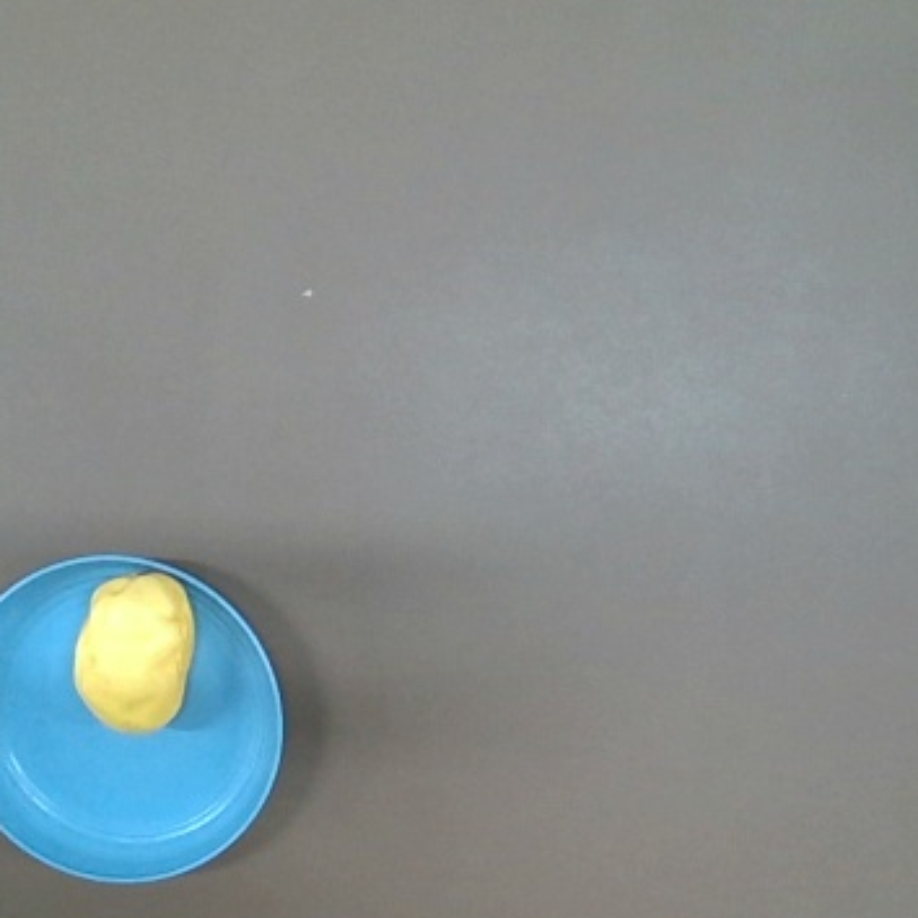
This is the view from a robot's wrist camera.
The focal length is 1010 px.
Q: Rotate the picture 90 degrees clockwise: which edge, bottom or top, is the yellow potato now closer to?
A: Top
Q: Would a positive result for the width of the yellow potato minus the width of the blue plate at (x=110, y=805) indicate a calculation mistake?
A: Yes
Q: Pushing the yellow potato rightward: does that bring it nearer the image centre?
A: Yes
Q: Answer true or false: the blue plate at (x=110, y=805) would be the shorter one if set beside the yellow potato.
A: False
